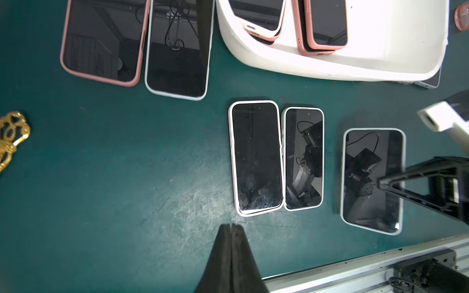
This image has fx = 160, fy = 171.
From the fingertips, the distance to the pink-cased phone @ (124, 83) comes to 19 centimetres.
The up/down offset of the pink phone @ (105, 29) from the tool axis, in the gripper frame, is 11 centimetres up.
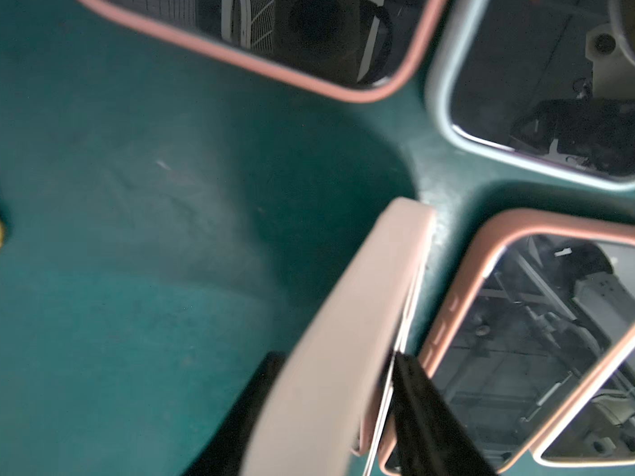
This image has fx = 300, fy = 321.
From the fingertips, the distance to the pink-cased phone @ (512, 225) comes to 7 centimetres.
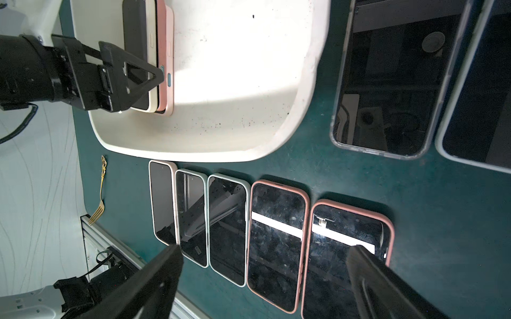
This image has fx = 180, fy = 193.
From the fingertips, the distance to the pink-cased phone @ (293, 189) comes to 12 centimetres.
